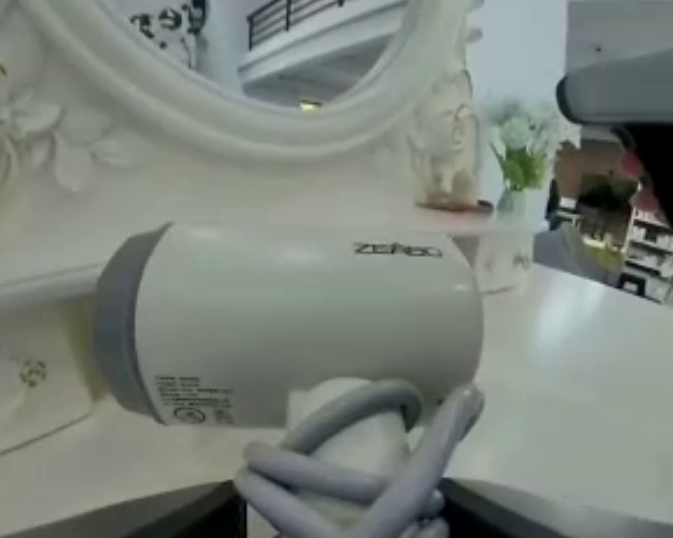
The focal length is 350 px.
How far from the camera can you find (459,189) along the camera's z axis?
45.8 centimetres

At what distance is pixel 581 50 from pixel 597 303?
4216 millimetres

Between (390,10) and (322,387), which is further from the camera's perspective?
(390,10)

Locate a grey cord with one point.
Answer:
(352, 532)

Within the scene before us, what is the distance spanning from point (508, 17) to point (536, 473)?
0.726 meters

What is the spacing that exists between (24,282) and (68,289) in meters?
0.020

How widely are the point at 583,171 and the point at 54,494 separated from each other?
7904mm

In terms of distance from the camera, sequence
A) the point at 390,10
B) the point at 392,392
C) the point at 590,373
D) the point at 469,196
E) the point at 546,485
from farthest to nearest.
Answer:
the point at 390,10
the point at 469,196
the point at 590,373
the point at 546,485
the point at 392,392

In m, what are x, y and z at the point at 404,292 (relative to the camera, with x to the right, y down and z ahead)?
(0.021, 0.007, 0.106)

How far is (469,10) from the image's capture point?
1.387 ft

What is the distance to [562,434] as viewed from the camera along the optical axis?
0.593 ft

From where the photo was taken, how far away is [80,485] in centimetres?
12.8

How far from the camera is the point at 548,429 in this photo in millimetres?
186

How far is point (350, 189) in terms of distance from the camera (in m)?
0.393

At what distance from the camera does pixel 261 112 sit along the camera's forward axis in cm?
29.3

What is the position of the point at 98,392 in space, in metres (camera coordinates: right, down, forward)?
(-0.145, 0.071, 0.181)

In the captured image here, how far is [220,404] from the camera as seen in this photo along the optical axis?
0.101 metres

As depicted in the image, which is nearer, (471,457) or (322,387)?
(322,387)
